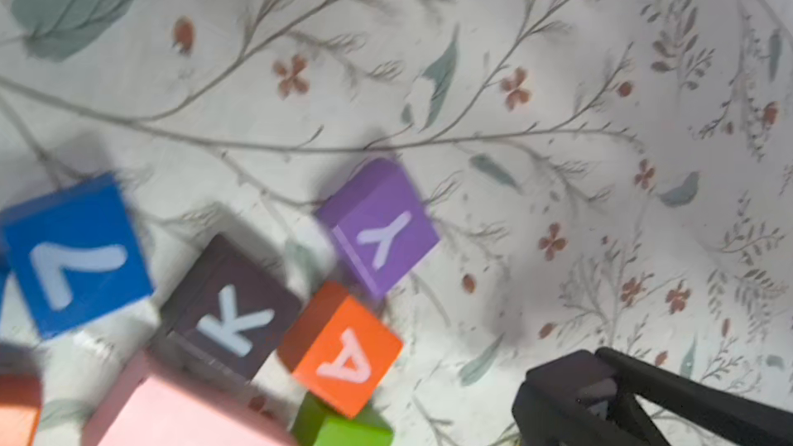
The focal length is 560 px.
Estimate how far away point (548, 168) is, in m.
0.21
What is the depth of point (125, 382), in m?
0.15
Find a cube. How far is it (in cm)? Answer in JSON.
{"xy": [68, 240], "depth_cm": 13.4}
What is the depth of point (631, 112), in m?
0.23
